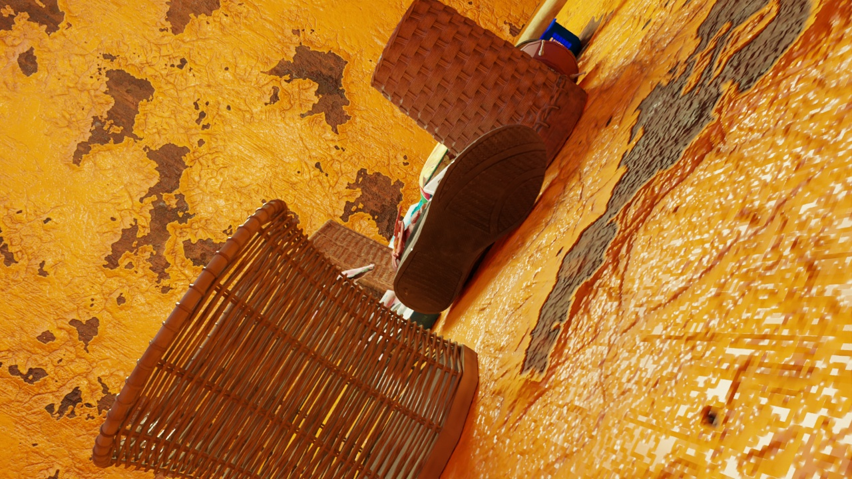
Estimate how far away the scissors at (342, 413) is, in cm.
91.2
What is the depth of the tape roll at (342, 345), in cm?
111.1
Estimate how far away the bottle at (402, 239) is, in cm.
87.5
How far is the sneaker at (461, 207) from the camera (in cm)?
66.1
